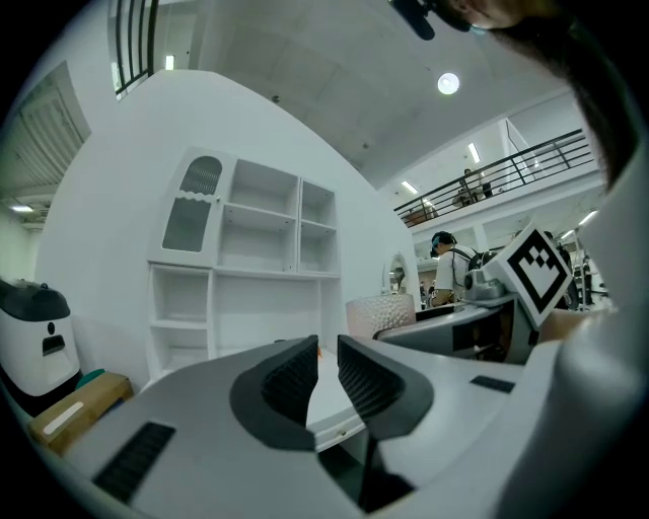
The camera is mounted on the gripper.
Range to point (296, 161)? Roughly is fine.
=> around 1.2 metres
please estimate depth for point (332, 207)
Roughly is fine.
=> around 1.1 metres
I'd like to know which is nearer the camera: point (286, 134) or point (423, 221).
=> point (286, 134)
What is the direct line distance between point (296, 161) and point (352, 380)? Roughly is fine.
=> around 1.5 metres
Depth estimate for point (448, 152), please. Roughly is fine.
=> around 3.4 metres
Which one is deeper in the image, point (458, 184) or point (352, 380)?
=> point (458, 184)
